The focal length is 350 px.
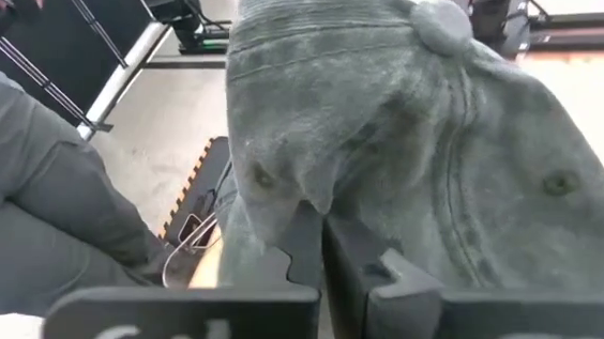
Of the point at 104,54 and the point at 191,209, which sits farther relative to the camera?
the point at 104,54

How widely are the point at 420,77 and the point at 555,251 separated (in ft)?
0.241

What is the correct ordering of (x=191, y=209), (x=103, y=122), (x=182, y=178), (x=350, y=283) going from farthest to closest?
(x=103, y=122) > (x=182, y=178) > (x=191, y=209) > (x=350, y=283)

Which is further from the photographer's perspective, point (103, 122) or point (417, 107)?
point (103, 122)

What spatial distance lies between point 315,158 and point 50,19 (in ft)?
8.778

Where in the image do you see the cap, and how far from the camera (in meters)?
[429, 156], 0.110 meters

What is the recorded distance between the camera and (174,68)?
8.159 ft

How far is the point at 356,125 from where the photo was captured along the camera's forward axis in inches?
3.95

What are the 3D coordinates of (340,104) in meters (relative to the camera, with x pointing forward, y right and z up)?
(0.100, 0.011, 0.019)

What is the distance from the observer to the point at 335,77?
100mm

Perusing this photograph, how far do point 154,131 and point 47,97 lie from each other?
67.9cm

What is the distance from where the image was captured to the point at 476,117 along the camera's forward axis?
110mm

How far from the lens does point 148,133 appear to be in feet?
7.068

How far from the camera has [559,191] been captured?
0.114 metres

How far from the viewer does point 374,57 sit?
10.1cm

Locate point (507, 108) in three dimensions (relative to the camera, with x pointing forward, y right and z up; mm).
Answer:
(111, 64, 19)

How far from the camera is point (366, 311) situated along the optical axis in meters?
0.063

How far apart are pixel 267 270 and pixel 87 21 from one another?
9.454 feet
